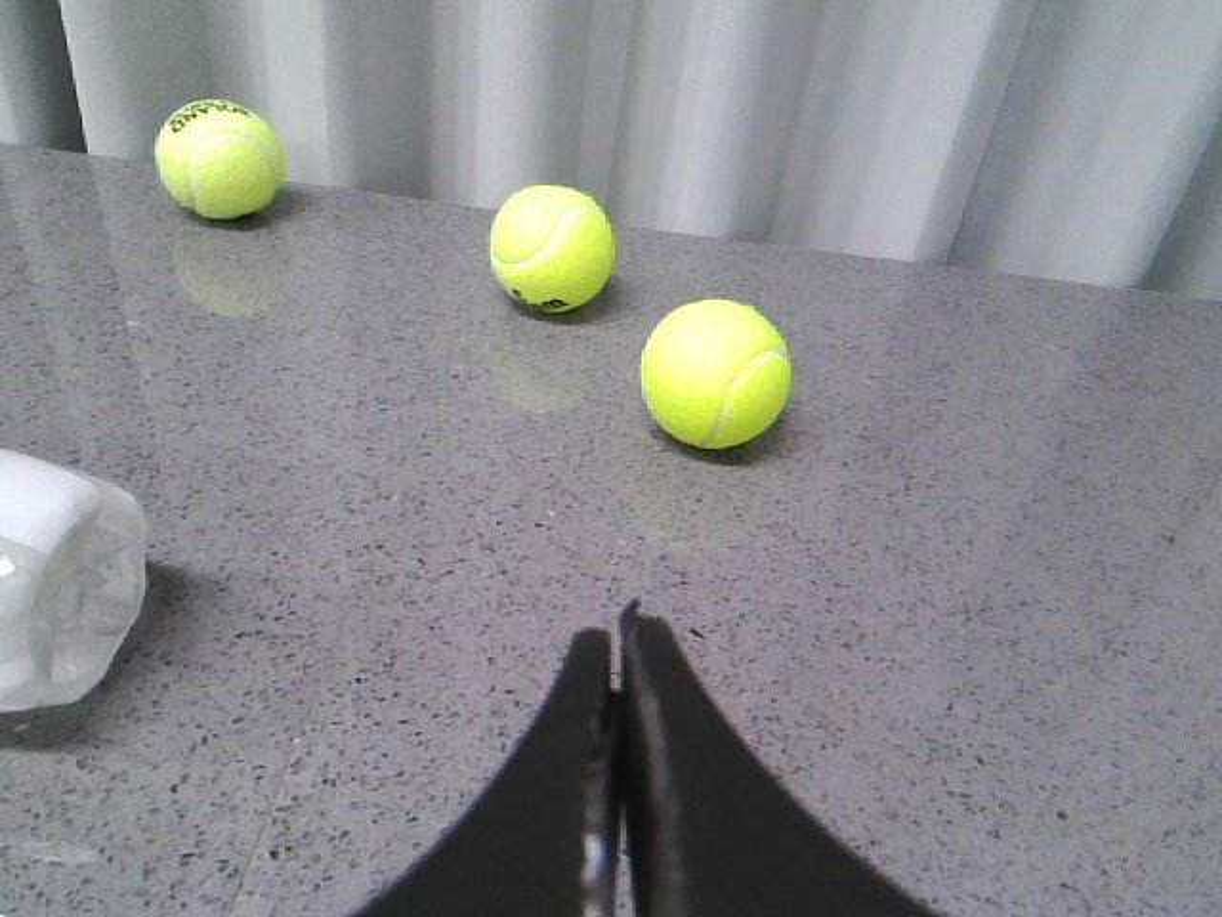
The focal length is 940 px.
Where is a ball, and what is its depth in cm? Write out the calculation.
Location: (715, 358)
Opposite edges: (642, 374), (791, 374)
Size in the image = 791 - 642 = 149 px
Physical size ≈ 6.4 cm
Distance = focal length × physical size / size in the image = 940 × 6.4 / 149 = 40.4 cm
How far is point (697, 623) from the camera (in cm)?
33.8
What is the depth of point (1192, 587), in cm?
38.6
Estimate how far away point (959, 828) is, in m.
0.28
